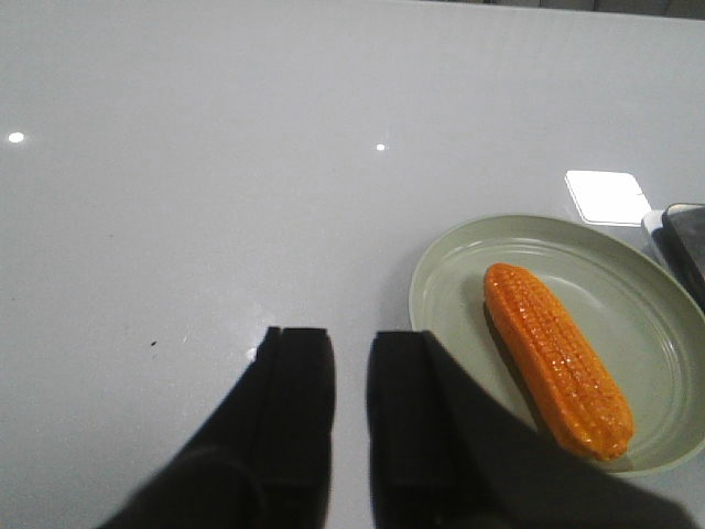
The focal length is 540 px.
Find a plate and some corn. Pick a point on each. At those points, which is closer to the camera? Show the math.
Plate: pixel (640, 320), depth ≈ 38.1 cm
Corn: pixel (581, 405), depth ≈ 29.5 cm
Comparison: 29.5 < 38.1
Answer: corn
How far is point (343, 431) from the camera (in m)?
0.32
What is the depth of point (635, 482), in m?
0.31
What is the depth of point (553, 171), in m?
0.50
